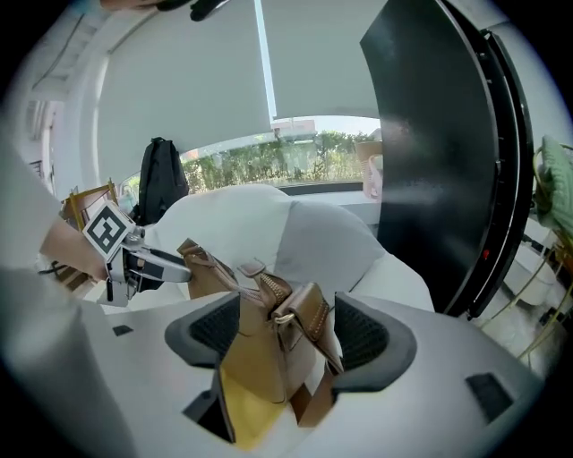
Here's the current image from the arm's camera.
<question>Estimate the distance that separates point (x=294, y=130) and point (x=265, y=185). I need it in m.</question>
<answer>Roughly 0.495 m</answer>
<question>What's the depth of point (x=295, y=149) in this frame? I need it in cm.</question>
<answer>Roughly 73.5 cm</answer>
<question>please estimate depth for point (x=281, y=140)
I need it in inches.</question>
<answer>Roughly 27.8 in</answer>
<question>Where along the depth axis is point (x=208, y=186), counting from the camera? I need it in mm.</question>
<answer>Roughly 837 mm</answer>
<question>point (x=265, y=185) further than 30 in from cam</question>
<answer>Nope</answer>
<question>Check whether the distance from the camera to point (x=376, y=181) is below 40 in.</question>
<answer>Yep</answer>
